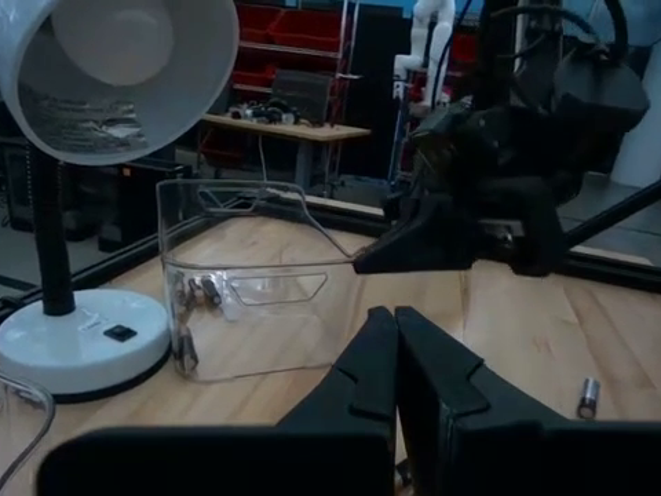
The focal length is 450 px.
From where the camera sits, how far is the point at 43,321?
1.182 ft

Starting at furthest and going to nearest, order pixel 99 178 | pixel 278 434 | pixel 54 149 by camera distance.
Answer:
pixel 99 178 > pixel 54 149 > pixel 278 434

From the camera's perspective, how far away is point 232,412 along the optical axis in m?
0.329

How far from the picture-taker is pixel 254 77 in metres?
3.487

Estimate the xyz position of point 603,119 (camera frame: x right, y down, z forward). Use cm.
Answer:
(18.1, -8.5, 28.8)

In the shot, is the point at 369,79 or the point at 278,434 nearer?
the point at 278,434

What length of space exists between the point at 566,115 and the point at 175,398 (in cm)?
34.5

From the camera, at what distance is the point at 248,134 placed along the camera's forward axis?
10.541 feet

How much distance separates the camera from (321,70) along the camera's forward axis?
11.313 feet

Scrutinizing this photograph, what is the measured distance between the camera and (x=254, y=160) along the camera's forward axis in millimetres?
3325

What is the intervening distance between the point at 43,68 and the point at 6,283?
2.362 m

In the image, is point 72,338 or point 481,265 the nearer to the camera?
point 72,338

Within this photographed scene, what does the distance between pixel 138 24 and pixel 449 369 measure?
0.250 metres

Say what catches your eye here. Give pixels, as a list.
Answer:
- table (441,318)

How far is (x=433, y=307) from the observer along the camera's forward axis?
0.525 m

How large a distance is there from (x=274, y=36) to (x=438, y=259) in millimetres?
3624

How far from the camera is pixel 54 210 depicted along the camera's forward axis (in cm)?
35.3

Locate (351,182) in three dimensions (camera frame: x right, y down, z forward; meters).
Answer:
(0.179, -0.539, 3.691)
